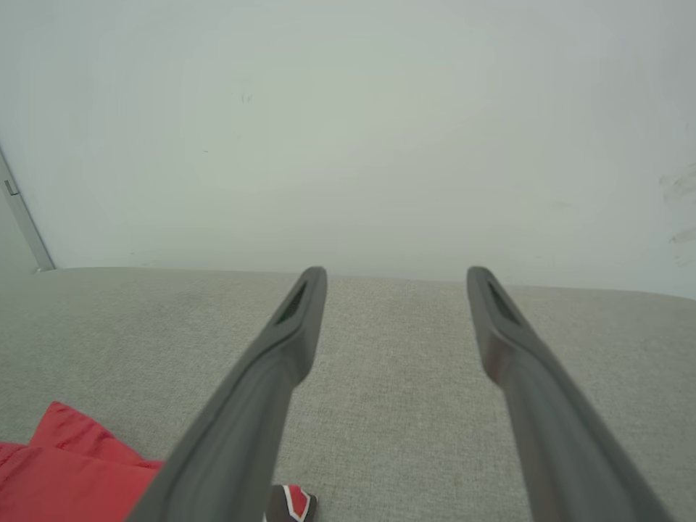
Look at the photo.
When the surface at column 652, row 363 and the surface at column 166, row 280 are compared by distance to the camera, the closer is the surface at column 652, row 363.
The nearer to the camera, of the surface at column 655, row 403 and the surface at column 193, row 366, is the surface at column 655, row 403.
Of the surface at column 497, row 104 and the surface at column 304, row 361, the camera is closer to the surface at column 304, row 361.
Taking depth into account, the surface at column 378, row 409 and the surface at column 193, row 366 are 18.8 cm apart.
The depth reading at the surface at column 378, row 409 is 28.4 cm.
